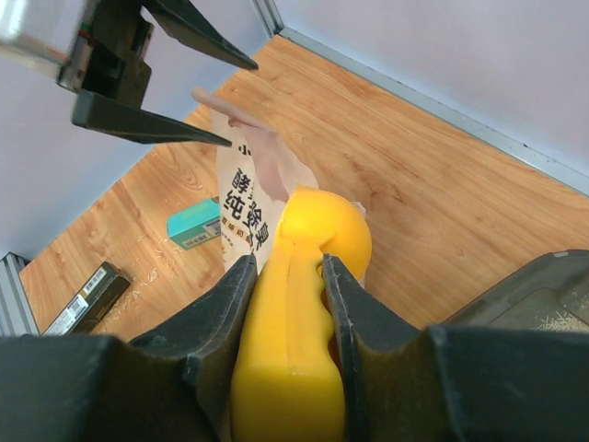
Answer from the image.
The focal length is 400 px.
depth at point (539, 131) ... 20.3 in
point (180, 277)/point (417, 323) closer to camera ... point (417, 323)
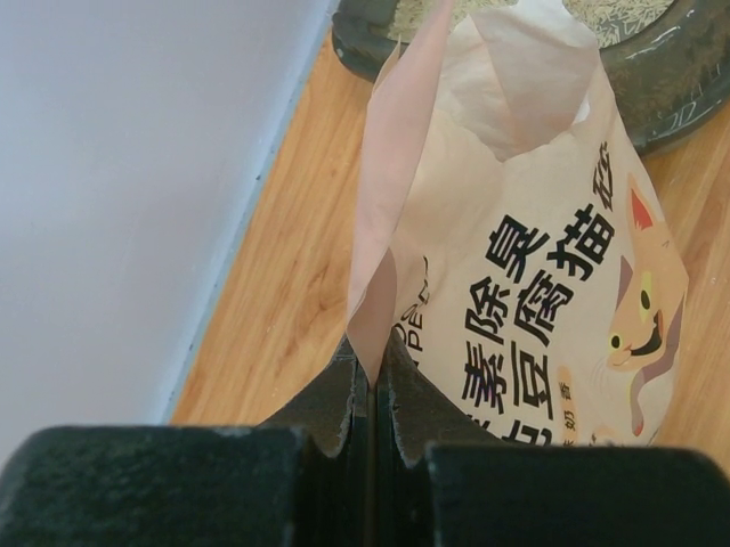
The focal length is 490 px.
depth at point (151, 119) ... 19.9 in
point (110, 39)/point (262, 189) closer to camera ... point (110, 39)
